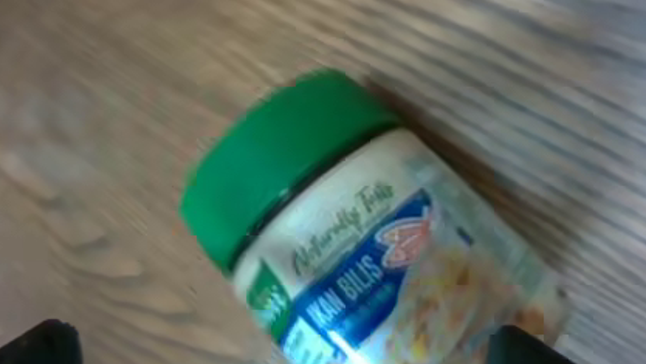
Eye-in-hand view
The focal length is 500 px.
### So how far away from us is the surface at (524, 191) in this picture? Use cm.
Looks like 15.6 cm.

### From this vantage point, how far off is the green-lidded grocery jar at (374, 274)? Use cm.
I'd say 11.4 cm.

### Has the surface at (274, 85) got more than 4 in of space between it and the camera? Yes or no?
Yes

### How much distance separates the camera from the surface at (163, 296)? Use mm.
It's roughly 228 mm from the lens.

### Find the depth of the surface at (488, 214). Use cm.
13.0 cm, roughly.

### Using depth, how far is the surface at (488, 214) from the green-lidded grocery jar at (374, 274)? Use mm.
That's roughly 36 mm.

